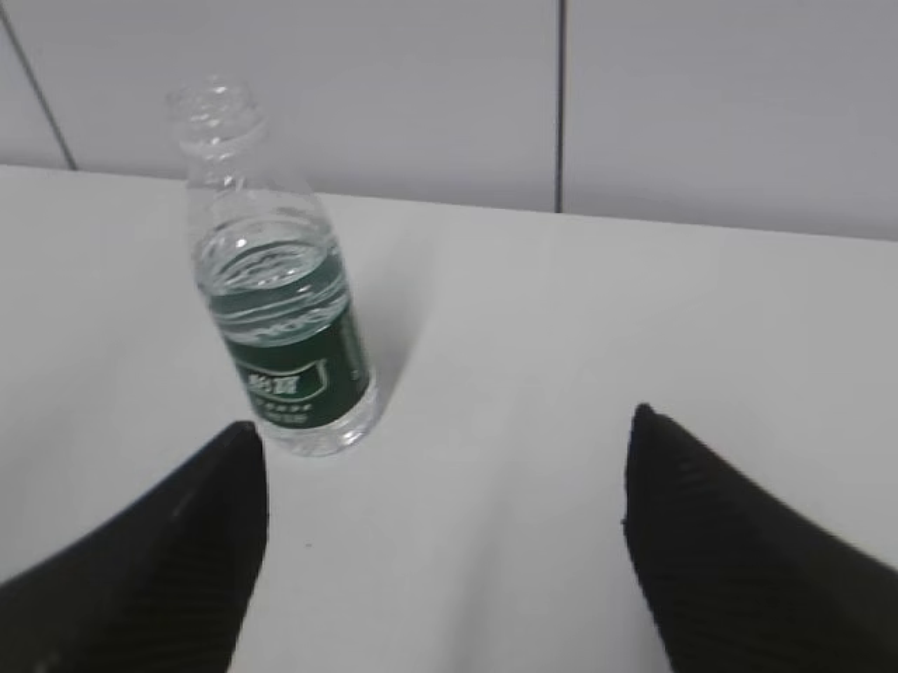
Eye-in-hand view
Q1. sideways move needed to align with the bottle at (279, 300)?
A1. Best guess: 0.061 m left.

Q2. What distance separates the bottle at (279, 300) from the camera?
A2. The depth is 0.267 m.

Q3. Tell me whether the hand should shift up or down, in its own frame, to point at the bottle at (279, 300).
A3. Move down.

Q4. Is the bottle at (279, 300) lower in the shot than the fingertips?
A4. No.

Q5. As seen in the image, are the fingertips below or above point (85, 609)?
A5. In the image, the fingertips are above point (85, 609).

